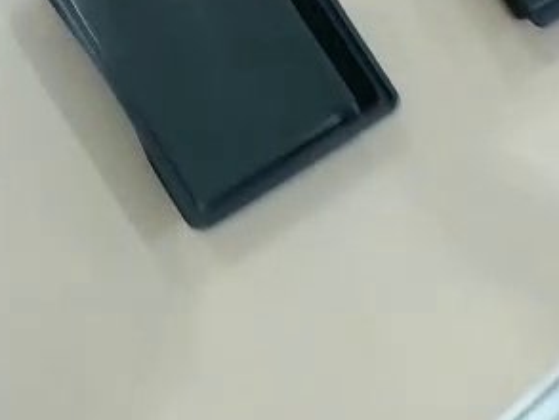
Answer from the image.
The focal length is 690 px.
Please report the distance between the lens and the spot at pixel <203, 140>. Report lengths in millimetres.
I'd estimate 380 mm.
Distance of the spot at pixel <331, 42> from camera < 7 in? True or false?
False
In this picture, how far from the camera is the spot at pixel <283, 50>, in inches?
The depth is 15.6 in.
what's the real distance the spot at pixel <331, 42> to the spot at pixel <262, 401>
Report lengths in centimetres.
Straight line: 21.0 cm.
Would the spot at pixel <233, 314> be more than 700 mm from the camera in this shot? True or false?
False
